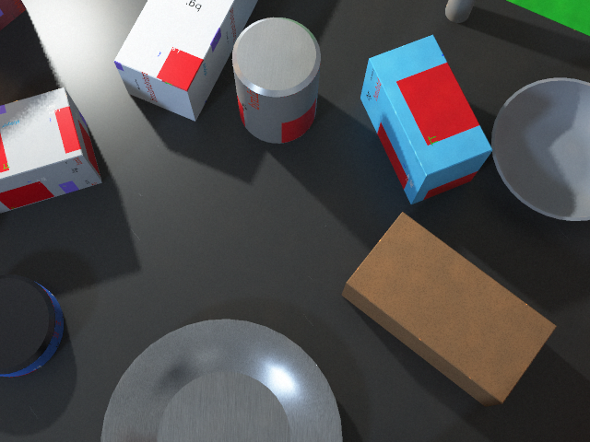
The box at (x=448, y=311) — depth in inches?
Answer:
roughly 24.7 inches
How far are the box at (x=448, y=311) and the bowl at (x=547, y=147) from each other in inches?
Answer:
roughly 8.2 inches
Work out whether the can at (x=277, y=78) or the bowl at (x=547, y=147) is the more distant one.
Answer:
the bowl
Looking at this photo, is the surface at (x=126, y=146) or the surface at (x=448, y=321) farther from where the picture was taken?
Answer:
the surface at (x=126, y=146)
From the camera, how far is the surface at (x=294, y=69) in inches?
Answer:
roughly 24.7 inches
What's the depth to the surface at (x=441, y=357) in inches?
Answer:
roughly 24.5 inches
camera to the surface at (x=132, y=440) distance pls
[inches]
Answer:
roughly 25.2 inches
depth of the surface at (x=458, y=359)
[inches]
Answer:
roughly 24.3 inches
